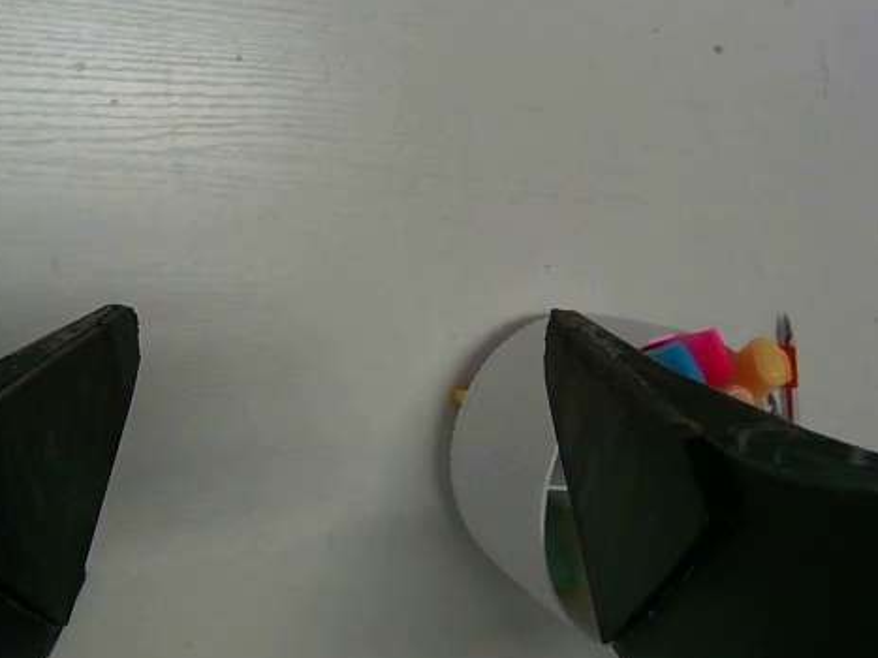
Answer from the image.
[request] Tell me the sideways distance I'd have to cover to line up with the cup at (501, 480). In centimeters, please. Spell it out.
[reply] Seven centimetres right
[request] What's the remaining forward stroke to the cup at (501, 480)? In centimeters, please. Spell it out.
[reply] Five centimetres
